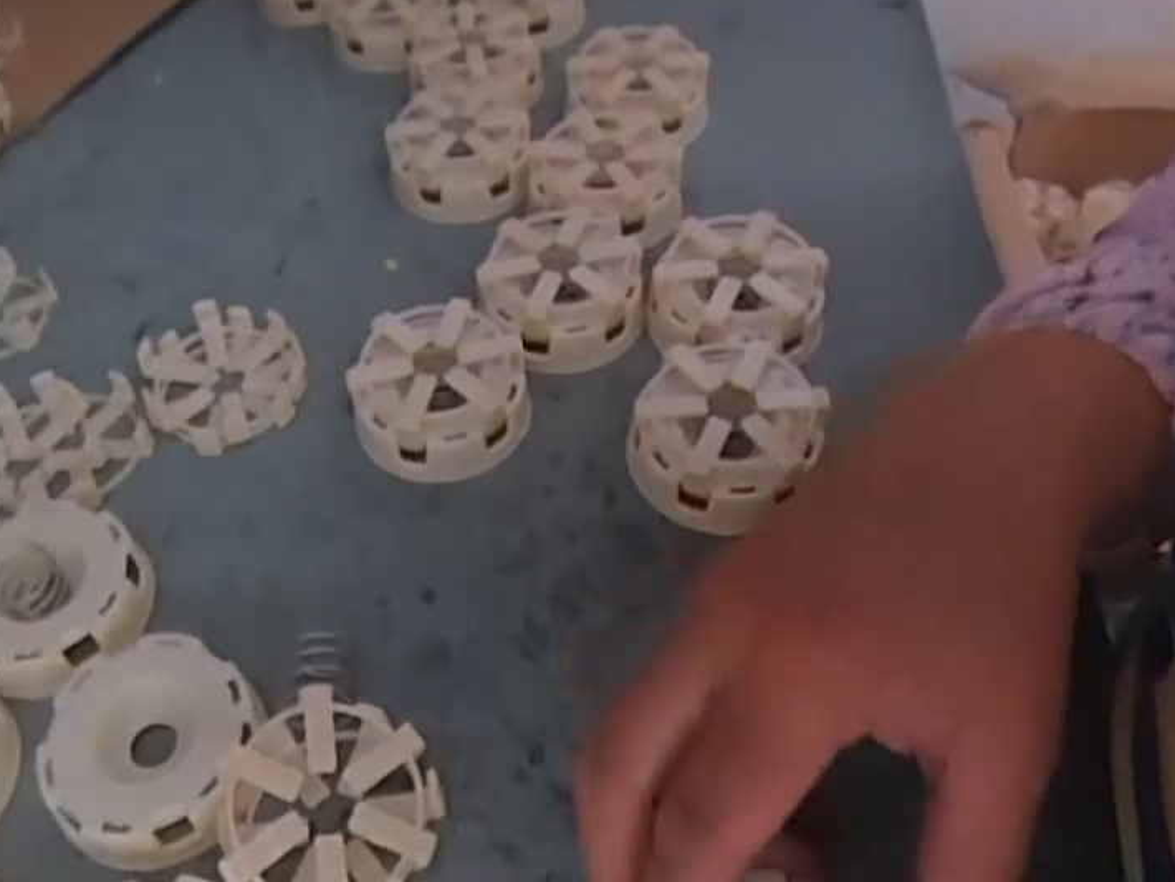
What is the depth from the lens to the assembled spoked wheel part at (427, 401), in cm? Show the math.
Edge pixels: (347, 390), (528, 390)
True size parallel to the image plane ≈ 6.8 cm
Apparent size = 528 - 347 = 181 px
Focal length ≈ 1100 px
Depth = focal length * true size / apparent size = 1100 * 6.8 / 181 = 41.3 cm
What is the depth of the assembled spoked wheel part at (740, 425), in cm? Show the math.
Edge pixels: (626, 439), (824, 439)
True size parallel to the image plane ≈ 7.0 cm
Apparent size = 824 - 626 = 198 px
Depth = focal length * true size / apparent size = 1100 * 7.0 / 198 = 38.9 cm
